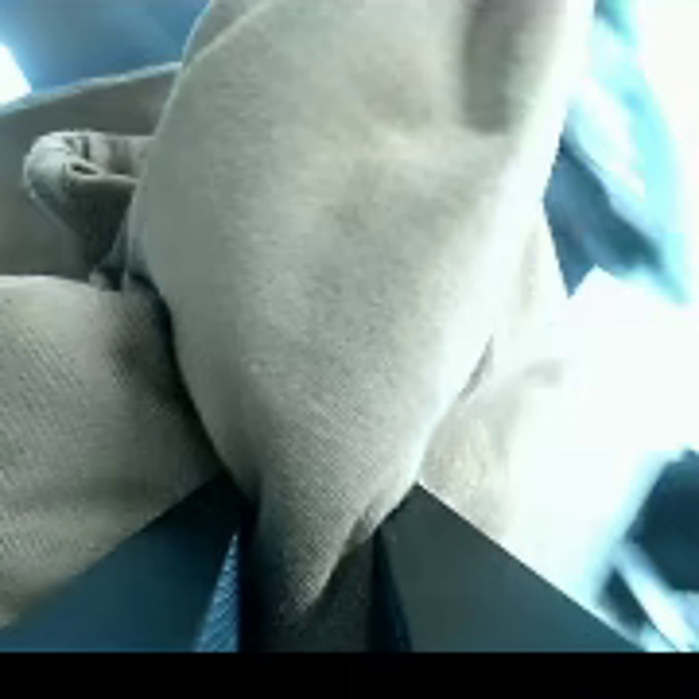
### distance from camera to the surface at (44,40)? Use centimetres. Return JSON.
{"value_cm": 44.7}

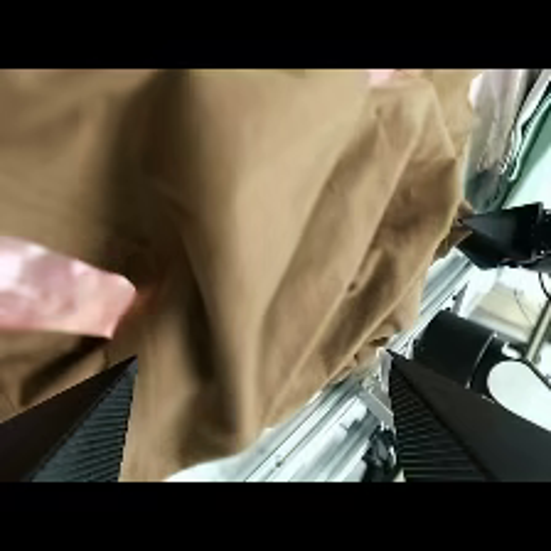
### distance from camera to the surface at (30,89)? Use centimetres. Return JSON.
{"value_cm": 19.3}

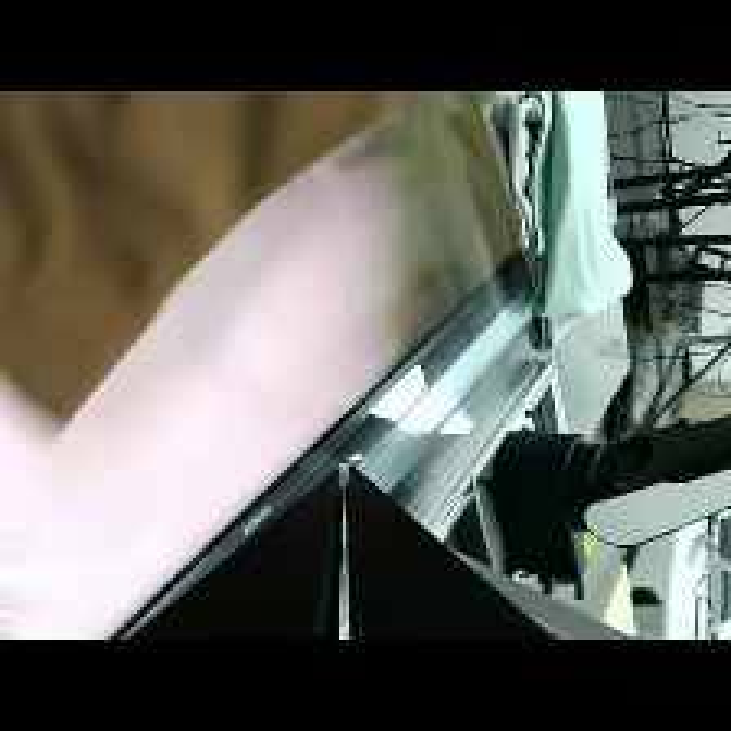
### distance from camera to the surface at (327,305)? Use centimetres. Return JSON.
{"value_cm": 55.4}

